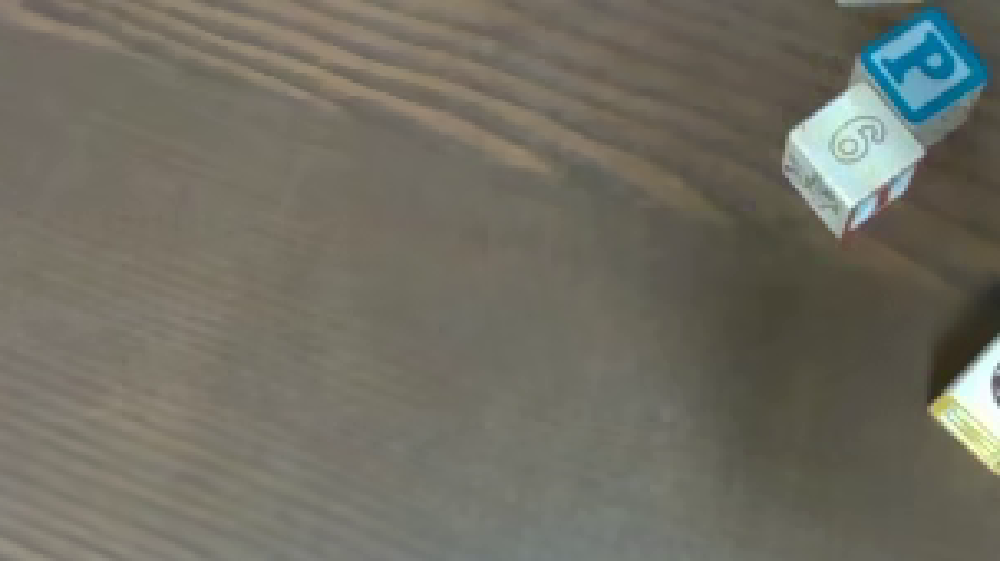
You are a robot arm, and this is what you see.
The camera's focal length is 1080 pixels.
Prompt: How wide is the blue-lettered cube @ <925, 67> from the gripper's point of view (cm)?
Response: Approx. 3.5 cm.

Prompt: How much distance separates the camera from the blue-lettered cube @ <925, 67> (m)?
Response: Approx. 0.325 m.

